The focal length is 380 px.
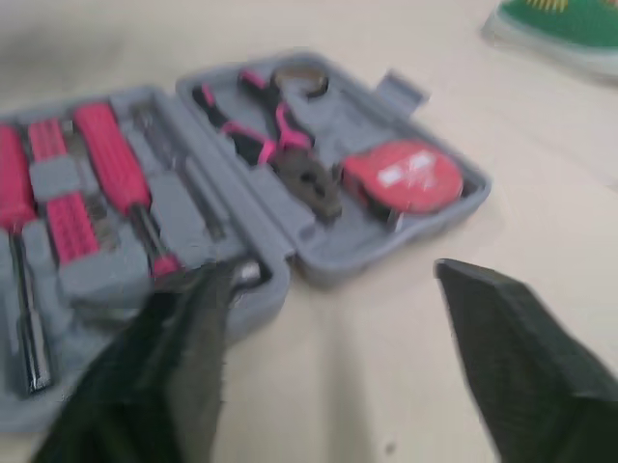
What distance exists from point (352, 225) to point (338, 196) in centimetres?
1.7

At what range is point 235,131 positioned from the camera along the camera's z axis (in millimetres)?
235

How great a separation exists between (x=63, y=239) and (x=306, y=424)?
0.133 meters

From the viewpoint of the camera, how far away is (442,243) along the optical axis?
20.6 centimetres

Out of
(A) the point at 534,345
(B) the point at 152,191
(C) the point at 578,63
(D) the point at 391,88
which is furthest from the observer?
(C) the point at 578,63

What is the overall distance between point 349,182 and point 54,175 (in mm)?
154

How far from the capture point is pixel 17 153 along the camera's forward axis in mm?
206

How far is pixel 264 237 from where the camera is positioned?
6.90 inches

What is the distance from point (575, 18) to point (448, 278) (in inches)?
15.74

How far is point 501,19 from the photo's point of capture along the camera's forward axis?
41.1 centimetres

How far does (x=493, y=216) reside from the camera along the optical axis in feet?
0.743

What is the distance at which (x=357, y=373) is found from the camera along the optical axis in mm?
157

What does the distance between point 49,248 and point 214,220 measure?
73 mm

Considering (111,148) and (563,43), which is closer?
(111,148)

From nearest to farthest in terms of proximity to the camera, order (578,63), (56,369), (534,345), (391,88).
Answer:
1. (534,345)
2. (56,369)
3. (391,88)
4. (578,63)

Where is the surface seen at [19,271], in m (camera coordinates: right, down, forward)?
(-0.125, 0.017, 0.162)

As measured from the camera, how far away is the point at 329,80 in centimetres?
29.5

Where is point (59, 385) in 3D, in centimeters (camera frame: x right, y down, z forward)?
(-9.1, 5.5, 13.6)

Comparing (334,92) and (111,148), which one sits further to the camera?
(334,92)

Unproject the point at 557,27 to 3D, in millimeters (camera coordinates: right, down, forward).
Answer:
(240, -199, 371)

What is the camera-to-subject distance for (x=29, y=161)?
0.703 ft

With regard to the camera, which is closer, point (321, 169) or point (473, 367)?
point (473, 367)

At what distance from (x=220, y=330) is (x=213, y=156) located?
5.75 inches
